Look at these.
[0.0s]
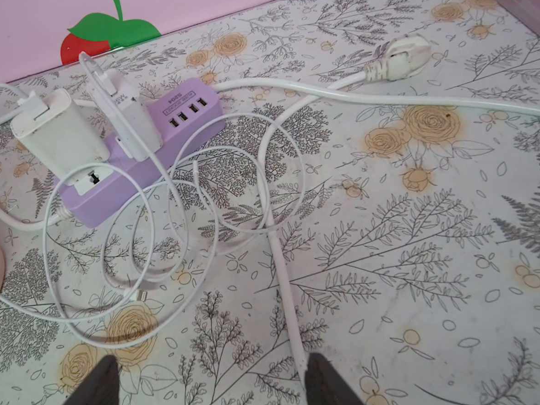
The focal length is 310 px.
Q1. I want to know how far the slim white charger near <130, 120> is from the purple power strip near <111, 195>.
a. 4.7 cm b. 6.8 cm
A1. b

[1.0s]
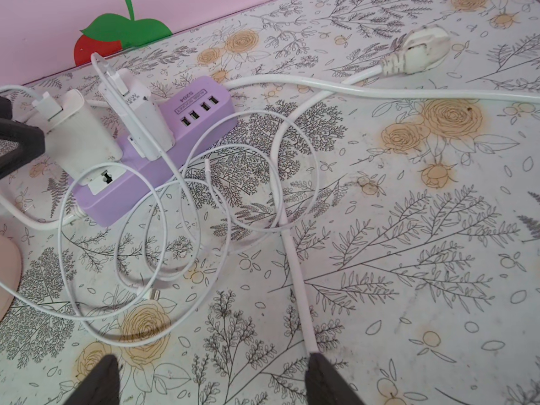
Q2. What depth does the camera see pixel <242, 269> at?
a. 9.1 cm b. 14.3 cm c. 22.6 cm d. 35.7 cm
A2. c

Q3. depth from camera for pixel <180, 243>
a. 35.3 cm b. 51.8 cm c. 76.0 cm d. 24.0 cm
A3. d

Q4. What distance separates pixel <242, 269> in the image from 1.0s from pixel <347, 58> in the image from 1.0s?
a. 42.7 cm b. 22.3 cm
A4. b

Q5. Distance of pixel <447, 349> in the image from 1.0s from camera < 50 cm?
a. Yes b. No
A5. a

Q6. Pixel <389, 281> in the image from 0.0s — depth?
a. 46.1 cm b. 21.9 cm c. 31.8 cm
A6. b

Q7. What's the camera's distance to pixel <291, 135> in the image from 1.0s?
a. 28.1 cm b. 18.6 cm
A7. a

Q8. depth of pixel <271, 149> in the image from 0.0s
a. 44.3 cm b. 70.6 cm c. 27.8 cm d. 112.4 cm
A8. c

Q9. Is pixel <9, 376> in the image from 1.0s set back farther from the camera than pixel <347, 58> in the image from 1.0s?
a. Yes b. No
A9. b

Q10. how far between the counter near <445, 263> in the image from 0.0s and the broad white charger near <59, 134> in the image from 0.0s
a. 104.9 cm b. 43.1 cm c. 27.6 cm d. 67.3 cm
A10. c

